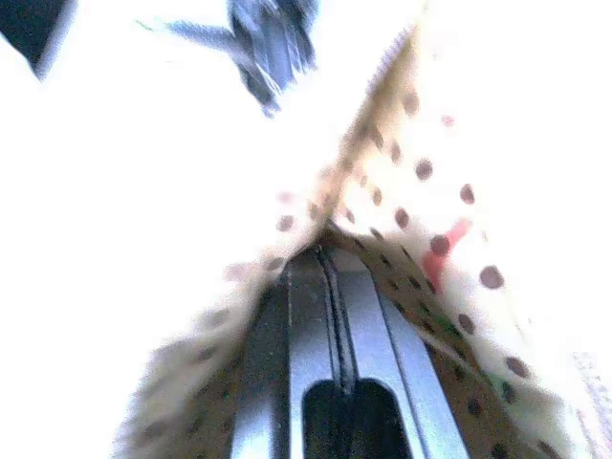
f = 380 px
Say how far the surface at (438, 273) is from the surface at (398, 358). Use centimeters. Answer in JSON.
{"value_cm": 1.9}
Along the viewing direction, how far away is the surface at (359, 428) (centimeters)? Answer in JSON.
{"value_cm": 6.1}
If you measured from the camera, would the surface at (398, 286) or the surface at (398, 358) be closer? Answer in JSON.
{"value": "surface at (398, 358)"}
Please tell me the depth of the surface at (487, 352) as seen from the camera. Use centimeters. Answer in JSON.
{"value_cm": 6.5}
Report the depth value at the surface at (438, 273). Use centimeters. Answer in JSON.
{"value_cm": 7.0}
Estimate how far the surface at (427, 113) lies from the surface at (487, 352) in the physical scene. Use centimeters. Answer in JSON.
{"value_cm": 4.4}
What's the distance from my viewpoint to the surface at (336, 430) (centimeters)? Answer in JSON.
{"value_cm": 6.2}
